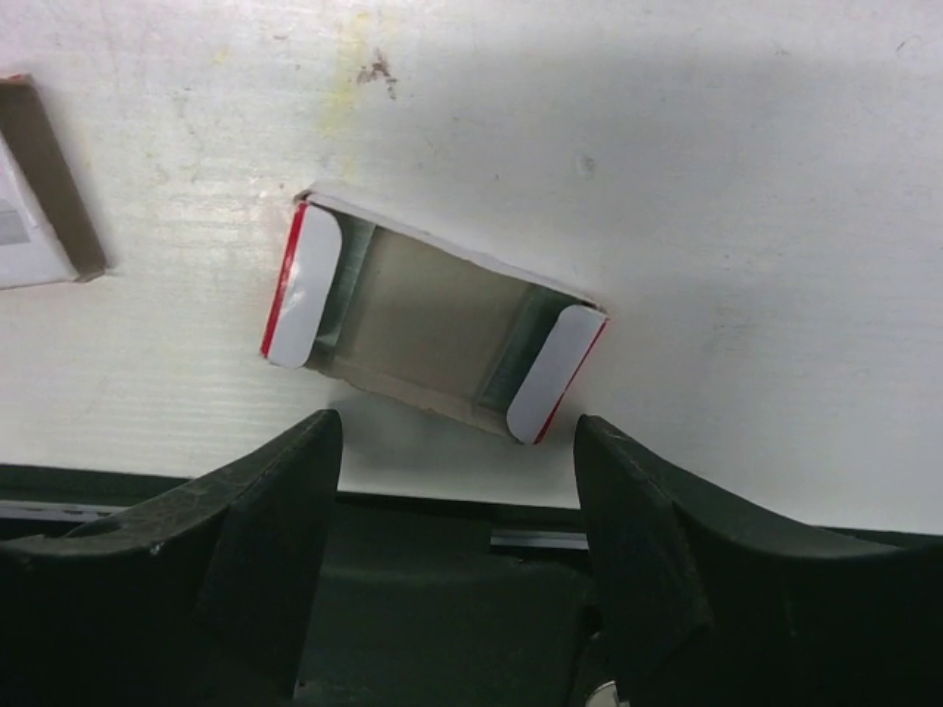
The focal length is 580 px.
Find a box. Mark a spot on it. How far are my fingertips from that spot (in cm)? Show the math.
Where the fingertips would meet: pixel (457, 424), depth ≈ 14.9 cm
Box: pixel (430, 324), depth ≈ 13.6 cm
Ahead = object depth − fingertip depth = 13.6 − 14.9 = -1.3 cm
Right of the fingertips ≈ -0.6 cm
Down from the fingertips ≈ -2.5 cm
Distance = √(ahead² + right² + down²) = √((-1.3)² + (-0.6)² + (-2.5)²) = 2.9 cm
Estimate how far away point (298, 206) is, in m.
0.12
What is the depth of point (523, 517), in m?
0.17
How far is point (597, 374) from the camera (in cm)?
14.4
